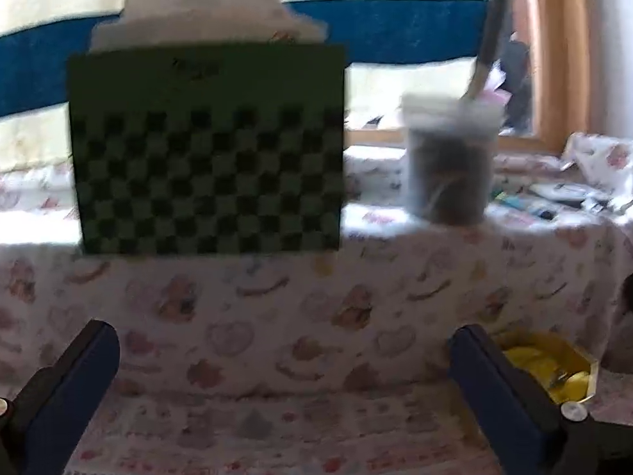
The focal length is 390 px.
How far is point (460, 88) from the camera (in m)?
0.311
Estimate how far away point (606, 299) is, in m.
0.294
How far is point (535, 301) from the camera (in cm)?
29.9
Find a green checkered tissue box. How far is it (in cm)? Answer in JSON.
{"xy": [203, 149], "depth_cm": 22.3}
